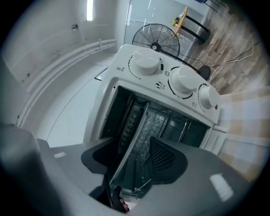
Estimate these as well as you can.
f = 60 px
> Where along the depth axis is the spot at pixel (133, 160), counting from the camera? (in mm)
~301 millimeters
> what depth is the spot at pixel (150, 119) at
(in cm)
~33 centimeters
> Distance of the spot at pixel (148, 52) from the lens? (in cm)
~7 centimeters
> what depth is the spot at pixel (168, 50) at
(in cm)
~77 centimeters
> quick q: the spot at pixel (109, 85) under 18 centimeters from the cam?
Yes
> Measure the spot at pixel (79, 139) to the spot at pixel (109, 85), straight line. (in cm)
~102 centimeters
